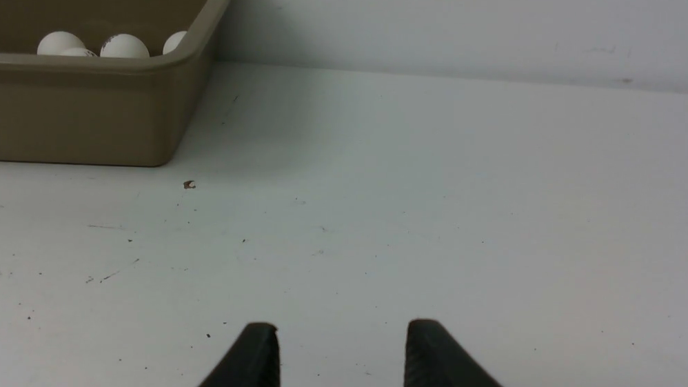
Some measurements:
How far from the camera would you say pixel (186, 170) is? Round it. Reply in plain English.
Depth: 44 centimetres.
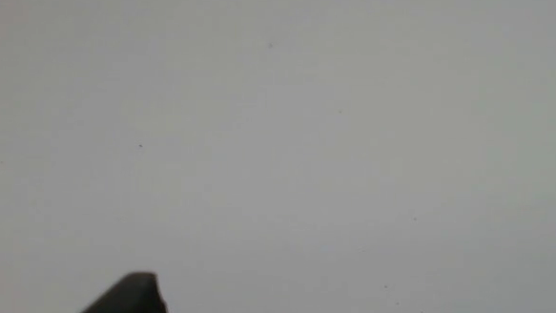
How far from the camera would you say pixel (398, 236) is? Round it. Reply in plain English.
Depth: 30 centimetres.
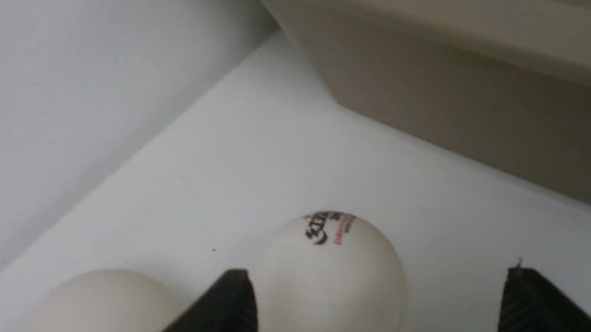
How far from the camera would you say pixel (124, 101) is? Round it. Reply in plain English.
Depth: 23 centimetres.
